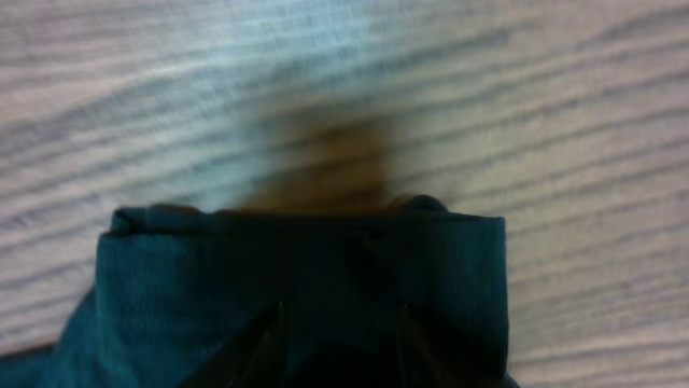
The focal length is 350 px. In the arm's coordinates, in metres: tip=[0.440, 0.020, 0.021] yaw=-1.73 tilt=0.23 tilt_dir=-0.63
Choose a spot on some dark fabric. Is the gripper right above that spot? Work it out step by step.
Dark fabric: at (195, 268)
Spot straight below the gripper: (333, 279)
Offset right in the picture ≈ -0.044 m
Offset up in the picture ≈ 0.005 m
Picture right, in the arm's axes = (cos(yaw), sin(yaw)) = (cos(-1.73), sin(-1.73)) = (-0.159, -0.987)
Picture up, in the arm's axes = (-sin(yaw), cos(yaw)) = (0.987, -0.159)
Move = offset right × picture right + offset up × picture up = -0.044 × (-0.159, -0.987) + 0.005 × (0.987, -0.159) = (0.012, 0.043) m
Target = tip + move = (0.440, 0.020) + (0.012, 0.043) = (0.452, 0.063) m
Length of the move = √(0.012² + 0.043²) = 0.045 m
Lined up (within 0.02 m)? 0.045 ≥ 0.02, so no
